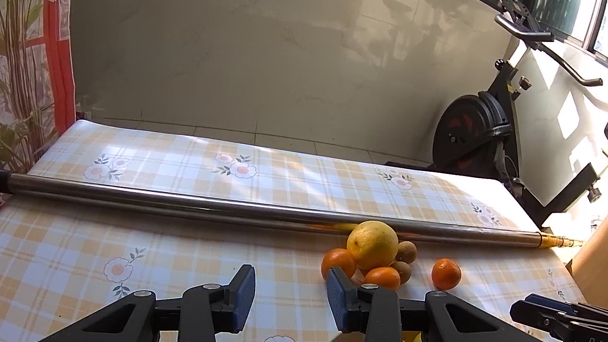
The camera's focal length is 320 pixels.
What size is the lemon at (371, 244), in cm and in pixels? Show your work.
Physical span ≈ 5.7 cm
Edges: (346, 249), (397, 240)
Span in the image = sqrt((397 - 346)^2 + (249 - 240)^2) = 52 px
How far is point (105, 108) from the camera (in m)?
1.360
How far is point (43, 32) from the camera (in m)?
0.540
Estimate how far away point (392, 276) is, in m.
0.307
